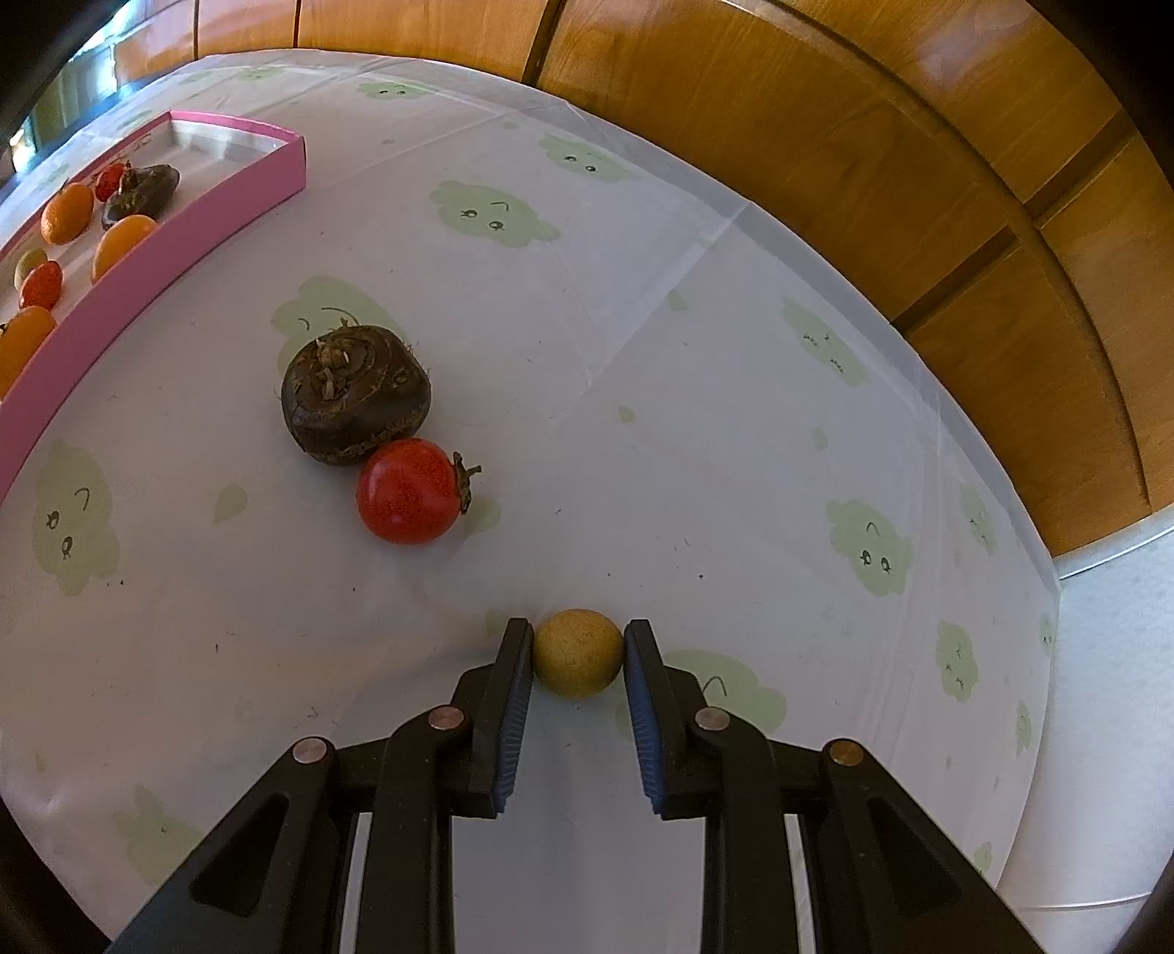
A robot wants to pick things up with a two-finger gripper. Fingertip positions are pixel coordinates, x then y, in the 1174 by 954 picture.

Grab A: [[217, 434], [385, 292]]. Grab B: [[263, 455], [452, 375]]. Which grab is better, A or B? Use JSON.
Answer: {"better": "B", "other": "slips"}

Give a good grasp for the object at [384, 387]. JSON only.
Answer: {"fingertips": [[293, 522], [470, 357]]}

